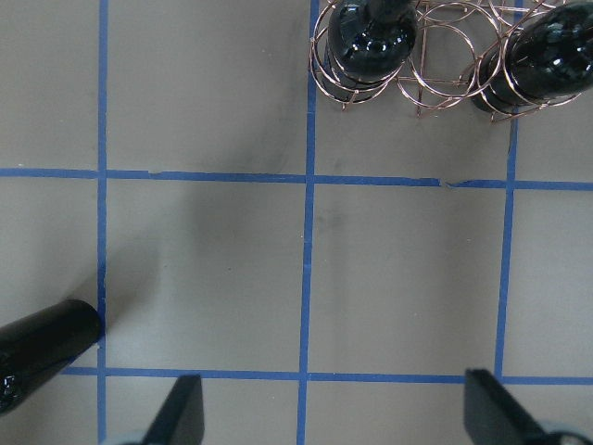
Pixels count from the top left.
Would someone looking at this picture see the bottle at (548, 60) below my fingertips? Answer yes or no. No.
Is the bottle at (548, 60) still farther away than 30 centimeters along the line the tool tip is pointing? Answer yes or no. No
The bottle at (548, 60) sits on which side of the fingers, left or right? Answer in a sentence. Aligning the TCP with the bottle at (548, 60) requires a shift to the right.
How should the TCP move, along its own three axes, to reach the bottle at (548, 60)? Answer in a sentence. The gripper should go 18.7 centimeters to the right, 17.0 centimeters up and 19.6 centimeters forward.
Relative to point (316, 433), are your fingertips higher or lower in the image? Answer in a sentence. In the image, the fingertips appear higher than point (316, 433).
